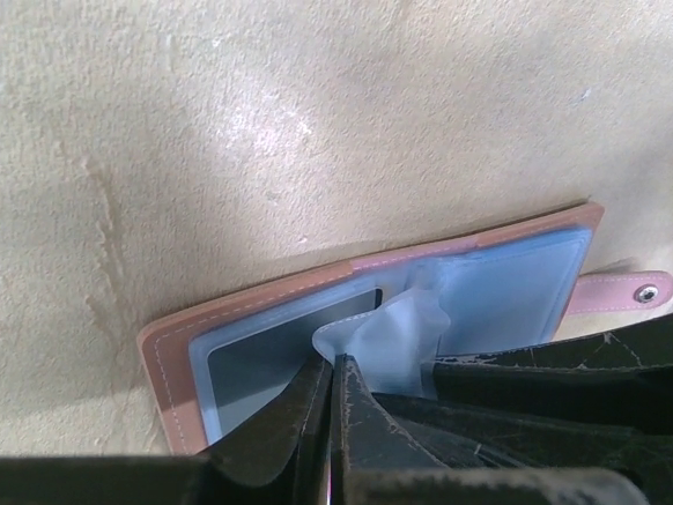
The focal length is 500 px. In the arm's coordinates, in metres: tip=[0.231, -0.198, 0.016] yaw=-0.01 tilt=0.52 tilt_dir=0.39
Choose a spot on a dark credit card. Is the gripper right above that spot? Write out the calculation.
Dark credit card: pixel (261, 364)
Going straight down, the gripper lands at: (320, 342)
Gap right in the image ≈ -0.021 m
Gap up in the image ≈ 0.007 m (measured in the arm's xy plane; from this camera angle, the point appears below the landing spot)
Image right, in the arm's axes = (cos(yaw), sin(yaw)) = (cos(-0.01), sin(-0.01)) = (1.000, -0.010)
Image up, in the arm's axes = (-sin(yaw), cos(yaw)) = (0.010, 1.000)
Move = gap right × image right + gap up × image up = -0.021 × (1.000, -0.010) + 0.007 × (0.010, 1.000) = (-0.021, 0.007) m
Target = tip + move = (0.231, -0.198) + (-0.021, 0.007) = (0.210, -0.191) m
Distance to move = √((-0.021)² + 0.007²) = 0.022 m
Lined up (within 0.02 m)? 0.022 ≥ 0.02, so no
